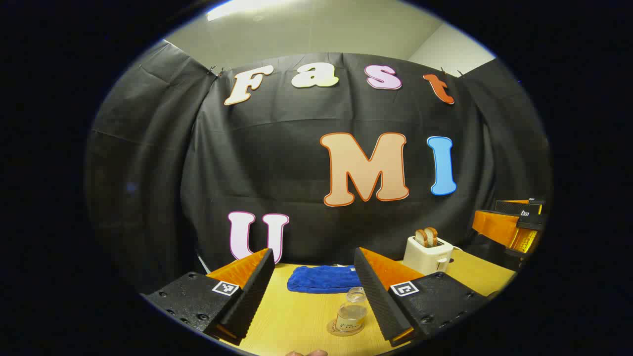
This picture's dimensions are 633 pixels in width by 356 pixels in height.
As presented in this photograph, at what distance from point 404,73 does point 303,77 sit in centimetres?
59.2

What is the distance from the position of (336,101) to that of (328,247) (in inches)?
27.67

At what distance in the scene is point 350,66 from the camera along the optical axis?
24.65 inches

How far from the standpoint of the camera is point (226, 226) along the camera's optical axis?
0.61 m

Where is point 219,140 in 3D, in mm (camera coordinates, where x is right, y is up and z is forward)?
(-474, 222, 643)

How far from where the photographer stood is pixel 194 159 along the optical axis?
625mm

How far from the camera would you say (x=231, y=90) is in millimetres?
680

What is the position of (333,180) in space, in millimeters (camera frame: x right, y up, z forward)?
(58, 0, 572)

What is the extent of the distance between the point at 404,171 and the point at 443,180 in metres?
0.22

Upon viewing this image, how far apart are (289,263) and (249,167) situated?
50.6 cm

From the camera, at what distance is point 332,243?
58.6cm

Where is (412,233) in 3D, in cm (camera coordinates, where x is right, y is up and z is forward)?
(39.9, -25.2, 54.4)

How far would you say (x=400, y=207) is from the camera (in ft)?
1.80

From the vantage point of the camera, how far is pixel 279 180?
604mm

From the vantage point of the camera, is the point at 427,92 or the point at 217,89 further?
the point at 217,89

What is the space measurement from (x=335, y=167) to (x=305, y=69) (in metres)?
0.64

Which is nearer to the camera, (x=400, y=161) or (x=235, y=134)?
(x=400, y=161)

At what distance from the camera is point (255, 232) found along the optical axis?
607mm

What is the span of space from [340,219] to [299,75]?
0.81 metres

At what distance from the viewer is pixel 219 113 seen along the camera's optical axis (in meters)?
0.66
